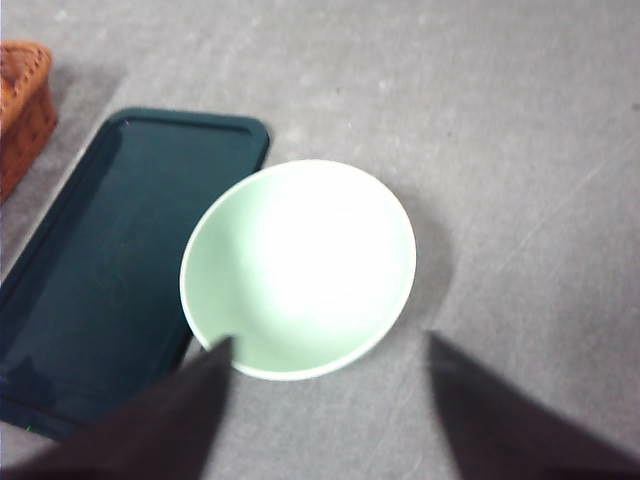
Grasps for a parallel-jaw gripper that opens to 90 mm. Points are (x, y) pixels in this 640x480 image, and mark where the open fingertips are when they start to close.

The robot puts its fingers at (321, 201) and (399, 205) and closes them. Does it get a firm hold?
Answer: No

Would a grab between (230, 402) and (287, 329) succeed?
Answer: Yes

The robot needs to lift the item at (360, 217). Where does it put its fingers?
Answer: [[337, 233], [379, 174]]

